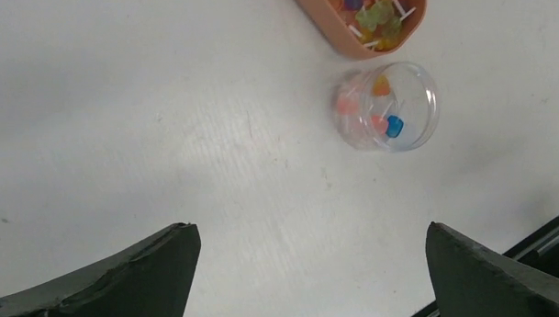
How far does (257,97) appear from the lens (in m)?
0.376

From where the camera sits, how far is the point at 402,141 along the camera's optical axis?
42.6cm

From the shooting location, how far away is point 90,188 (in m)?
0.332

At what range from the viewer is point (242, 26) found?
369mm

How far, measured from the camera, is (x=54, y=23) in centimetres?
32.0

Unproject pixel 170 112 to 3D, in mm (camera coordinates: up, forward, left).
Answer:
(38, 351, 92)

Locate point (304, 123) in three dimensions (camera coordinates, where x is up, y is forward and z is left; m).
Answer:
(0.034, 0.394, -0.025)

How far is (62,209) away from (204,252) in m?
0.118

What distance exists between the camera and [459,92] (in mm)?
461

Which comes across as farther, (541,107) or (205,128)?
(541,107)

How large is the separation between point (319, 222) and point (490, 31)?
317mm

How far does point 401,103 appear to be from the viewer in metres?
0.427

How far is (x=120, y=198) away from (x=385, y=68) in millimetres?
278

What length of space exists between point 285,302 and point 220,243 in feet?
0.301

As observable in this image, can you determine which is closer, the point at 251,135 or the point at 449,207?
the point at 251,135

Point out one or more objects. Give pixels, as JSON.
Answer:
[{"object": "clear cup", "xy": [422, 96]}]

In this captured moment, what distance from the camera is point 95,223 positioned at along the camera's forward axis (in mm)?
334

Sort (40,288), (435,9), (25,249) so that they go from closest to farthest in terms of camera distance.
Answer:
(40,288) < (25,249) < (435,9)
